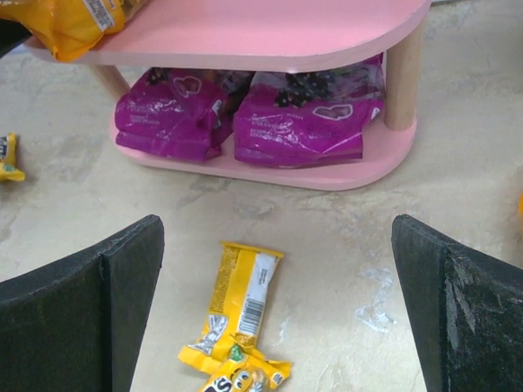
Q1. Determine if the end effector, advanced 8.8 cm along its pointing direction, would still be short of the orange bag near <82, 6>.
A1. yes

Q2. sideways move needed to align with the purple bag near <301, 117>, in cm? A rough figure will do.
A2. right by 2

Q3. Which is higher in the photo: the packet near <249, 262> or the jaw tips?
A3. the jaw tips

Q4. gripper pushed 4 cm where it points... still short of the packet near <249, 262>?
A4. yes

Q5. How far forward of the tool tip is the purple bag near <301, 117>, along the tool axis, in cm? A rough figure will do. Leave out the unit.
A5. 20

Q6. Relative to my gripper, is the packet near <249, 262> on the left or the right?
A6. left

